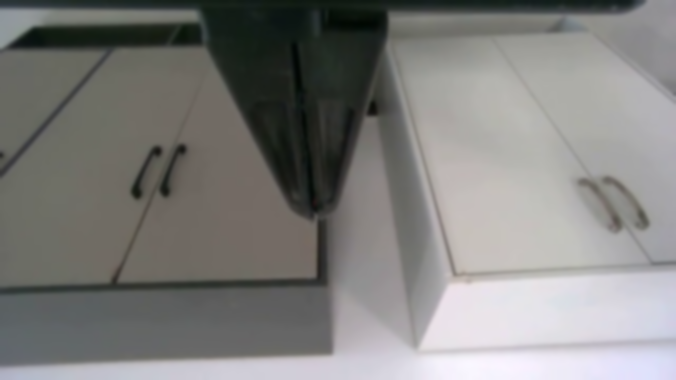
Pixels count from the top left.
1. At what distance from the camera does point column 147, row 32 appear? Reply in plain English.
Somewhere near 44.2 in.
